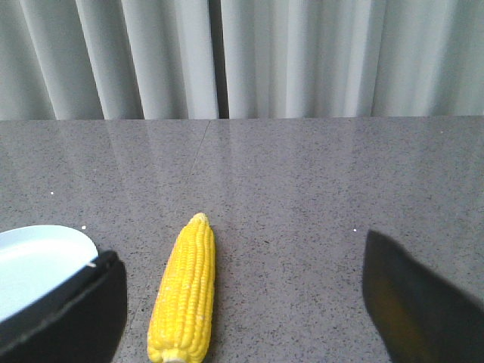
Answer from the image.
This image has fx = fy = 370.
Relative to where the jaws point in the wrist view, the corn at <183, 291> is 137 mm down.
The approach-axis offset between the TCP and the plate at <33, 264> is 256 mm.
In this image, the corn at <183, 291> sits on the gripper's left.
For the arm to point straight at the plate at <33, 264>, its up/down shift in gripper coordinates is 171 mm down.
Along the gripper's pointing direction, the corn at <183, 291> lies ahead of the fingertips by 166 mm.
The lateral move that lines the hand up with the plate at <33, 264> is 234 mm to the left.
